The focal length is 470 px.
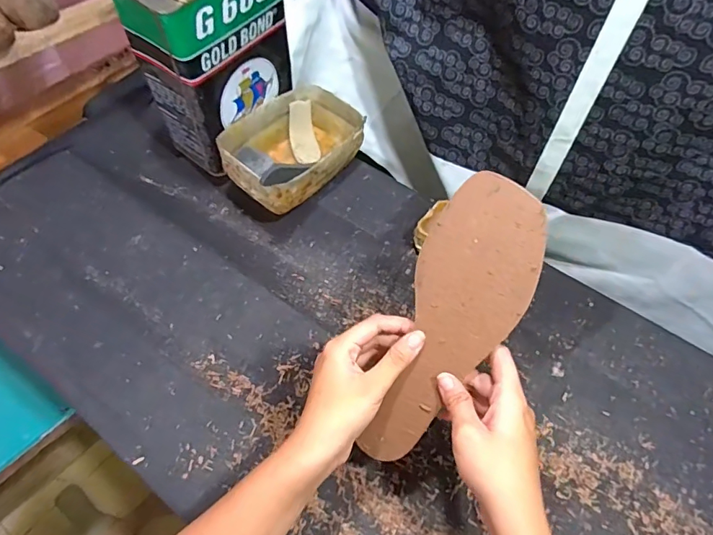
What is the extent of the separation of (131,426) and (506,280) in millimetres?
382

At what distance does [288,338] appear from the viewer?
0.519m

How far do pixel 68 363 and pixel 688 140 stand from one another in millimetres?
749

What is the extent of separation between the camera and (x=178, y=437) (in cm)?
45.8

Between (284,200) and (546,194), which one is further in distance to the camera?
(546,194)

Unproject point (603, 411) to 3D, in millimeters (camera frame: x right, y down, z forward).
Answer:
(268, 157, 512)

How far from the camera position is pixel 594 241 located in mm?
754

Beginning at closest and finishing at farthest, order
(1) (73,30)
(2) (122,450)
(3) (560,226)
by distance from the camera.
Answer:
(2) (122,450) → (1) (73,30) → (3) (560,226)

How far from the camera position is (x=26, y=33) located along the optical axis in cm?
51.5

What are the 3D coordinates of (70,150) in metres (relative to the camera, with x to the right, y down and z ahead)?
(-0.407, -0.167, 0.665)

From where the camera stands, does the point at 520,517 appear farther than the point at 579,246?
No

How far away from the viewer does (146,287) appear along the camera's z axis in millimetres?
559

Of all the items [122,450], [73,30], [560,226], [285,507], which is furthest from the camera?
[560,226]

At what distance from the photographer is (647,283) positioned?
768 mm

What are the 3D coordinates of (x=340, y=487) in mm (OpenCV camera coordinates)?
(-15, 207, 440)

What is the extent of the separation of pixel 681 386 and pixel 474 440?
34.2cm

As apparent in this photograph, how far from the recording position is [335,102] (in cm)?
65.6

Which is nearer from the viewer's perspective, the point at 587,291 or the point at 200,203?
the point at 587,291

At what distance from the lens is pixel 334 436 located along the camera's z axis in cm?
33.3

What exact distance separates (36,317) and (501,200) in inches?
19.85

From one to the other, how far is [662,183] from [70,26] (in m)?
0.762

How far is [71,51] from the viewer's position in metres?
0.880

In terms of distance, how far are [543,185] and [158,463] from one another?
606 mm
